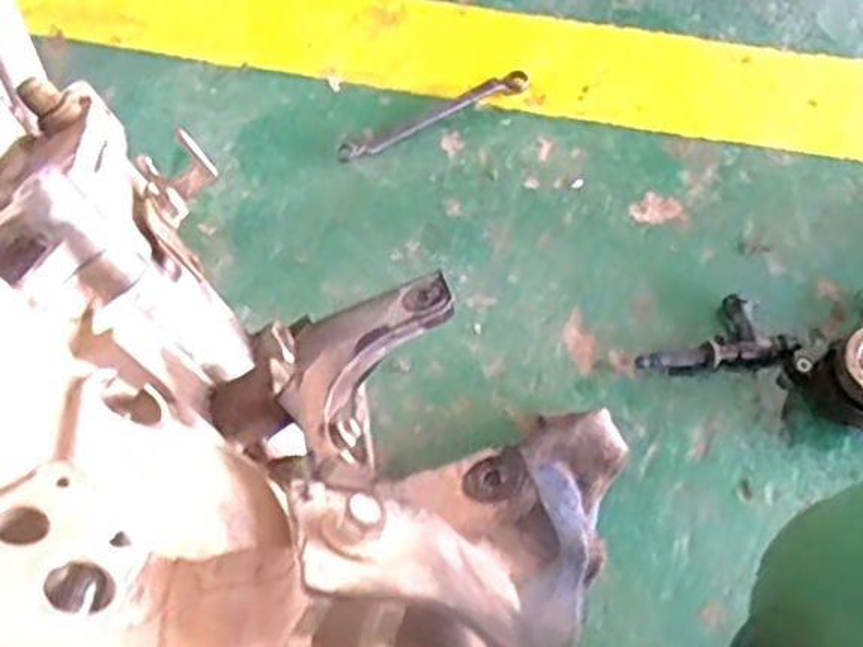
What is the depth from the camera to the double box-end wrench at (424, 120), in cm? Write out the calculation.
Opposite edges: (337, 156), (528, 76)
Real size across the view ≈ 18.1 cm
Apparent size = √((528 - 337)² + (156 - 76)²) = 207 px
Focal length ≈ 890 px
Distance = focal length · real size / apparent size = 890 · 18.1 / 207 = 77.8 cm
